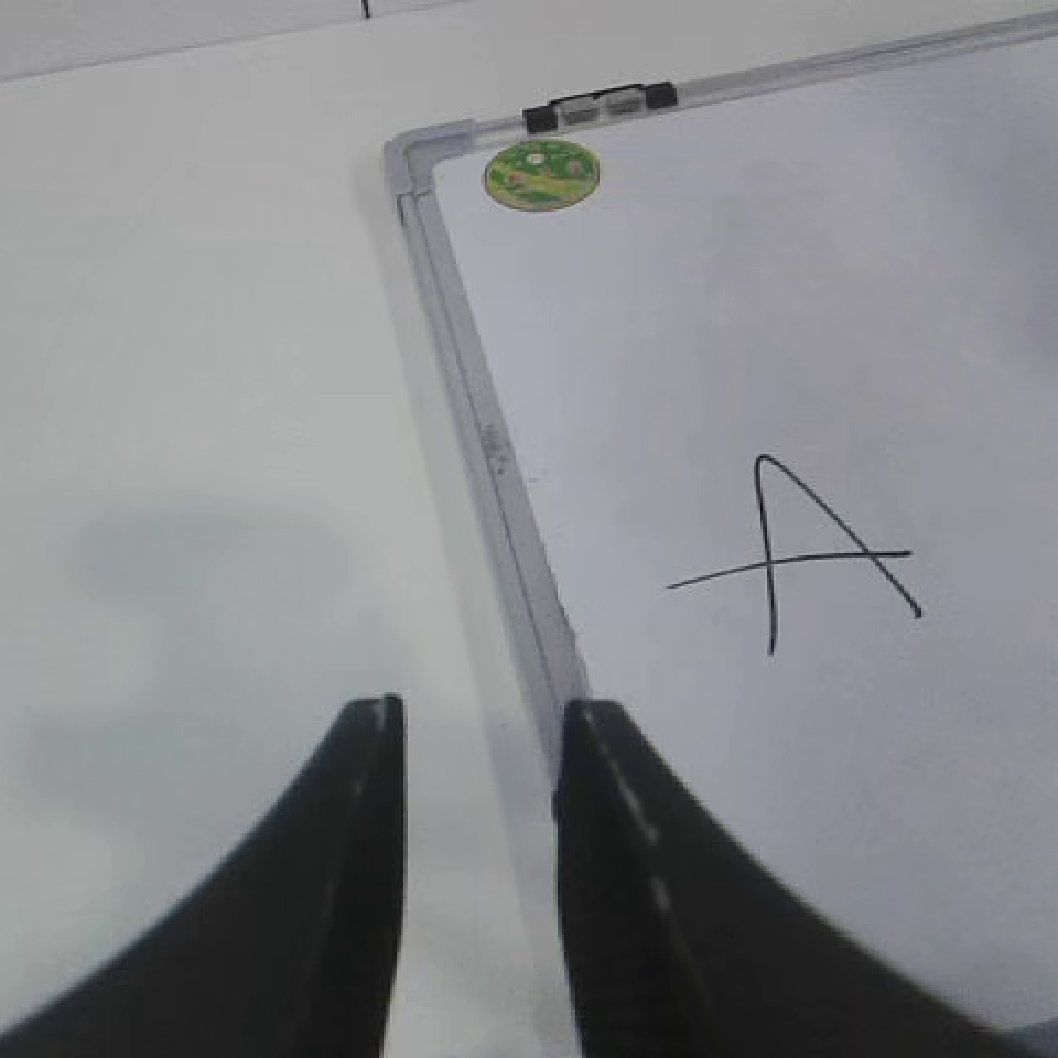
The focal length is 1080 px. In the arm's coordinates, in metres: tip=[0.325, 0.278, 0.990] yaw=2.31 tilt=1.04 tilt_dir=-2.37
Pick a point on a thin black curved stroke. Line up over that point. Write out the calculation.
Thin black curved stroke: at (867, 552)
Going straight down, the gripper lands: below the picture
Offset right in the picture ≈ 0.128 m
Offset up in the picture ≈ 0.177 m
Picture right, in the arm's axes = (cos(yaw), sin(yaw)) = (cos(2.31), sin(2.31)) = (-0.674, 0.739)
Picture up, in the arm's axes = (-sin(yaw), cos(yaw)) = (-0.739, -0.674)
Move = offset right · picture right + offset up · picture up = 0.128 · (-0.674, 0.739) + 0.177 · (-0.739, -0.674) = (-0.217, -0.025) m
New position = tip + move = (0.325, 0.278) + (-0.217, -0.025) = (0.108, 0.253) m
Length of the move = √((-0.217)² + (-0.025)²) = 0.218 m
Lined up to begin with (within 0.02 m)? 0.218 ≥ 0.02, so no
